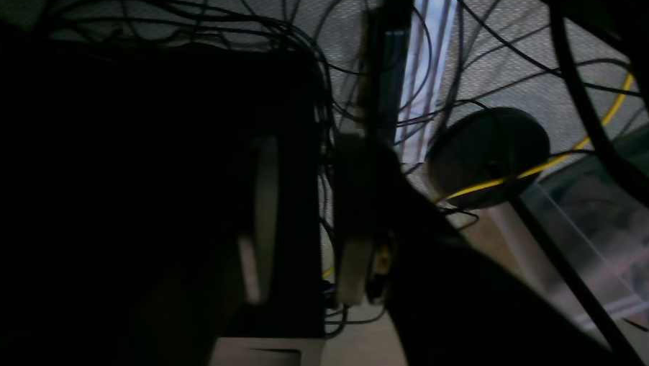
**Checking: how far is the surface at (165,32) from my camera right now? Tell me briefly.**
The surface at (165,32) sits about 56.8 cm away.

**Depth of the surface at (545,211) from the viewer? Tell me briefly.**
Close to 72.4 cm.

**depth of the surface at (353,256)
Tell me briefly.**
8.5 cm from the camera.

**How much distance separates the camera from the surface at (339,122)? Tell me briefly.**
The camera is 65.6 cm from the surface at (339,122).

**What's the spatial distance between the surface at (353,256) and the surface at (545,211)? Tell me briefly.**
roughly 75.4 cm

